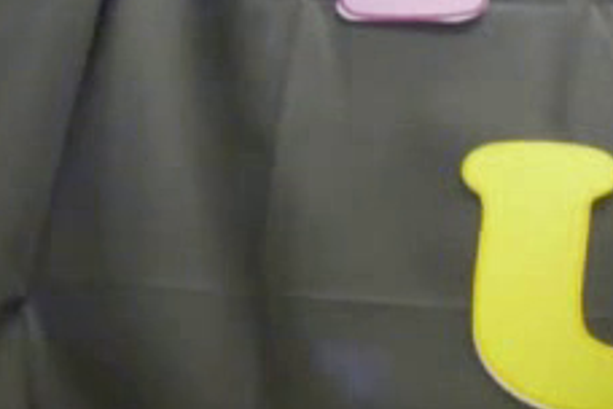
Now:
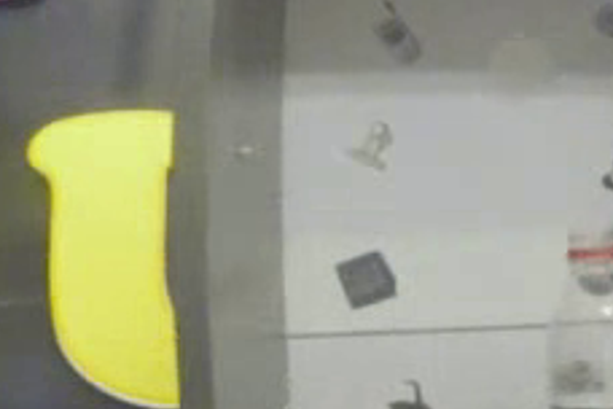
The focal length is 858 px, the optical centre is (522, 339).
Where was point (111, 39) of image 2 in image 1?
[541, 73]
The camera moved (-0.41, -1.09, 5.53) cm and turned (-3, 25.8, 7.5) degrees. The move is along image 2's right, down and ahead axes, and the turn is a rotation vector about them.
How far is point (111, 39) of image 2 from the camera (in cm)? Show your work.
Match in image 1: (541, 73)
Lens distortion: too large to triangulate
Estimated depth ≈ 72.7 cm
